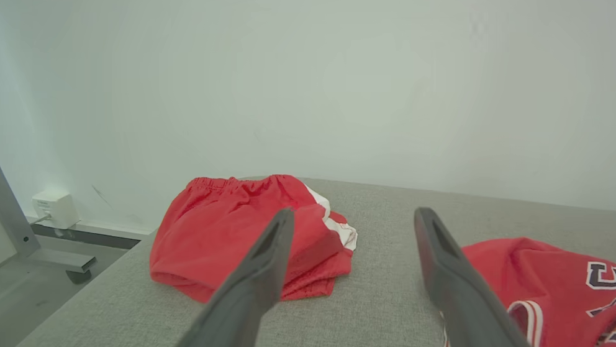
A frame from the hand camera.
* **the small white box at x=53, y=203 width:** 4.0 in.
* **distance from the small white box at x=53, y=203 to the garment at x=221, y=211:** 29.4 in.
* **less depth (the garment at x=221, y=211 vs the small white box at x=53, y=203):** The garment.
